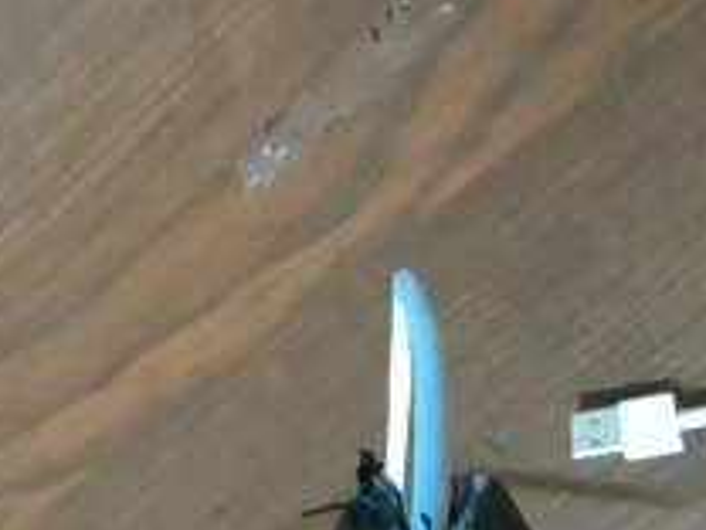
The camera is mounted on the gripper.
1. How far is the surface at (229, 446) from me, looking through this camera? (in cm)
Estimated at 32.8 centimeters.
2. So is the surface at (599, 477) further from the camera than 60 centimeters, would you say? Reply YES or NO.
NO
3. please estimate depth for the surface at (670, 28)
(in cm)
26.3 centimeters or so.
